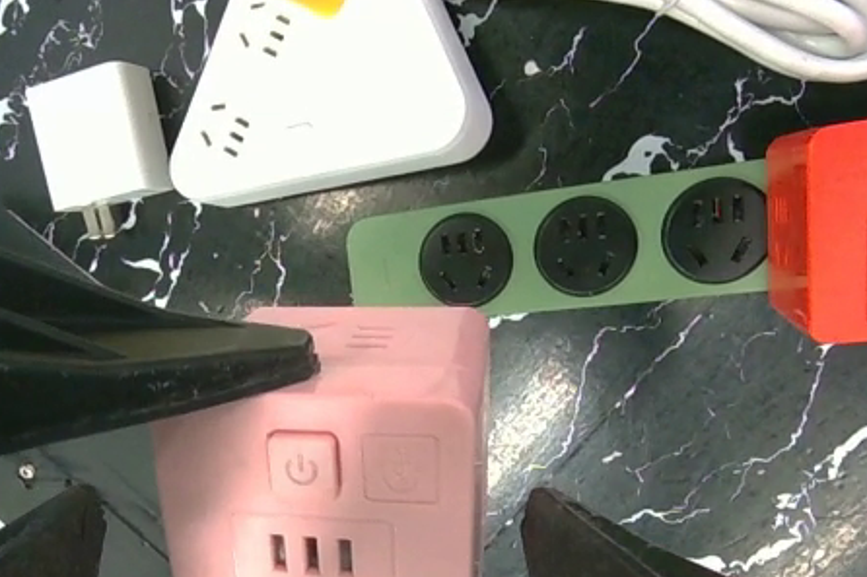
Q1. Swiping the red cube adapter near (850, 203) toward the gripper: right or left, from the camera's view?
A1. Left

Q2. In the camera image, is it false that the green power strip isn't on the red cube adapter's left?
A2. Yes

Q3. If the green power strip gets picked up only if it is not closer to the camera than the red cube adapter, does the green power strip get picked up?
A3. Yes

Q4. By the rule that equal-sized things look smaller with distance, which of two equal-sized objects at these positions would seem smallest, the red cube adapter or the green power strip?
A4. The green power strip

